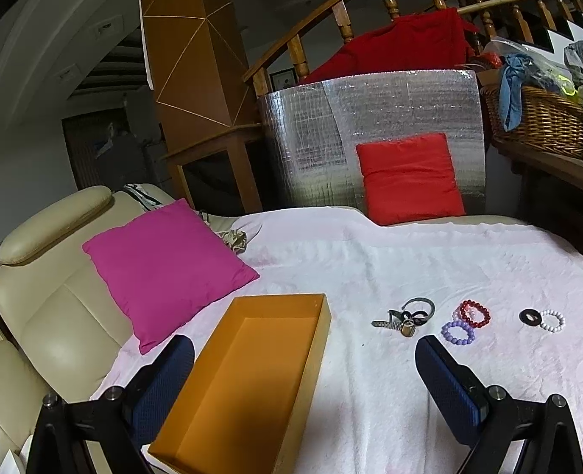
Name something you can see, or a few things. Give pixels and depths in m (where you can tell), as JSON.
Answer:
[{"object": "cream sofa", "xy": [40, 311]}, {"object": "white bead bracelet", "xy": [552, 320]}, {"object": "red cushion", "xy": [409, 179], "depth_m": 0.937}, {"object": "black ring", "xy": [529, 317]}, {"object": "magenta cushion", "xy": [168, 264], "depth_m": 0.631}, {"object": "dark bow", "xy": [409, 317], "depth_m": 0.426}]

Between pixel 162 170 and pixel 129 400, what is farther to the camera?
pixel 162 170

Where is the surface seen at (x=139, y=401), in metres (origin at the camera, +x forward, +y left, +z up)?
(0.060, 0.049, -0.050)

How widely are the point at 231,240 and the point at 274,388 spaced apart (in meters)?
0.524

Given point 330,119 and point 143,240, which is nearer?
point 143,240

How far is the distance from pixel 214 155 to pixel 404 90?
0.877 m

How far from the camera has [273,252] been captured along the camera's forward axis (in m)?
0.825

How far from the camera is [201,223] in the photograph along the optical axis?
78.2 centimetres

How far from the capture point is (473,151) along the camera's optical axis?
2.995ft

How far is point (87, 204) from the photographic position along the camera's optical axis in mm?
705

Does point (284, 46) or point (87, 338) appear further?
point (284, 46)

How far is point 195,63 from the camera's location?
909 mm

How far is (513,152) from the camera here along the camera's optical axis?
704 mm

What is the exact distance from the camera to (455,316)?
389mm

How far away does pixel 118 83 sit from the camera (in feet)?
10.319

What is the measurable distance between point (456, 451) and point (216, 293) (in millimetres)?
632

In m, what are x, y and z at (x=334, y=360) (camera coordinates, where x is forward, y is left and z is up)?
(0.397, -0.072, -0.206)

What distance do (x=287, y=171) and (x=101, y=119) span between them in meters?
4.503
